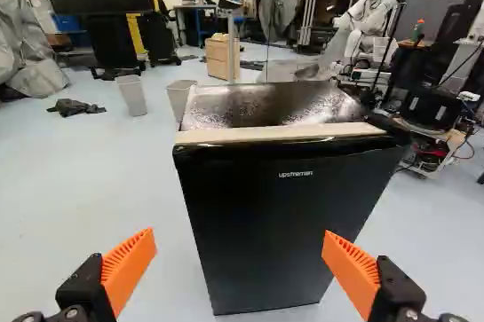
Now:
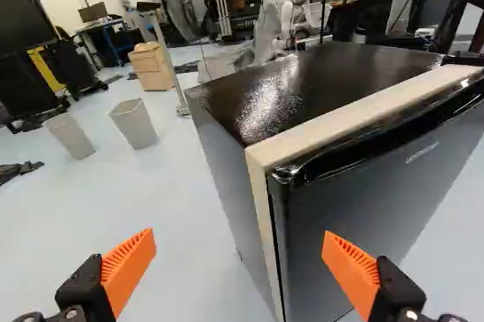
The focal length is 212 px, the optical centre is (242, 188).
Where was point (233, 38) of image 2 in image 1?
[308, 49]
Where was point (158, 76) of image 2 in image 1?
[223, 66]
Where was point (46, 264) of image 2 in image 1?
[75, 185]
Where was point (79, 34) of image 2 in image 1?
[175, 9]
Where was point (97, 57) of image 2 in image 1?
[183, 34]
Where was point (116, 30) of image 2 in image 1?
[207, 14]
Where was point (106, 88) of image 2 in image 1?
[179, 63]
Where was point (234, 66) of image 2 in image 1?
[294, 75]
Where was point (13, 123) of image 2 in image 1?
[96, 70]
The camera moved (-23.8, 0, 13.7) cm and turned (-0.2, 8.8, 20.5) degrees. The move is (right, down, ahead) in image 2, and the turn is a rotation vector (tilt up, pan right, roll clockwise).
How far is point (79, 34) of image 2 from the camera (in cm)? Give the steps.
Same point in image 1: (175, 9)
Lens distortion: too large to triangulate
Estimated depth ≈ 511.4 cm
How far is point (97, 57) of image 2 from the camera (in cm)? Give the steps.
Same point in image 1: (183, 34)
Lens distortion: small
Without the rotation = (183, 34) rotated by (0.2, -8.8, -20.5) degrees = (90, 60)
Disparity in x = 90 − 97 = -7 px, too small to triangulate
Estimated depth ≈ 573.5 cm
